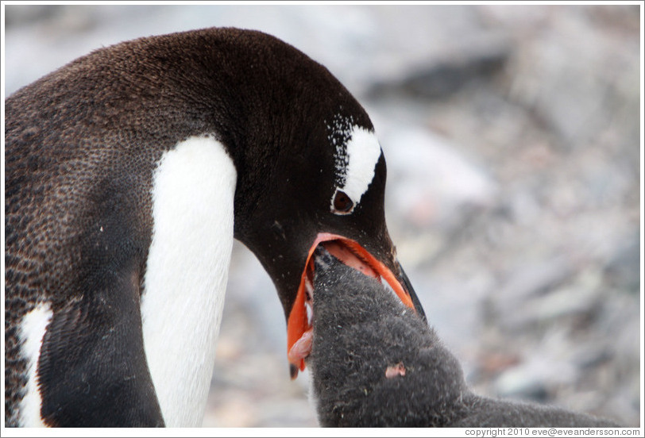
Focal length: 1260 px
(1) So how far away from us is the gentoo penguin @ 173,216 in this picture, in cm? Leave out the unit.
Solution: 83.2
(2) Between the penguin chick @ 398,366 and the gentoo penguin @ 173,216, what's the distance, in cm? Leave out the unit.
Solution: 17.8
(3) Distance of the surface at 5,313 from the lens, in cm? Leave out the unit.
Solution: 79.5
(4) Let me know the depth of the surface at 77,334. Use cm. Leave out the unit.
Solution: 78.3
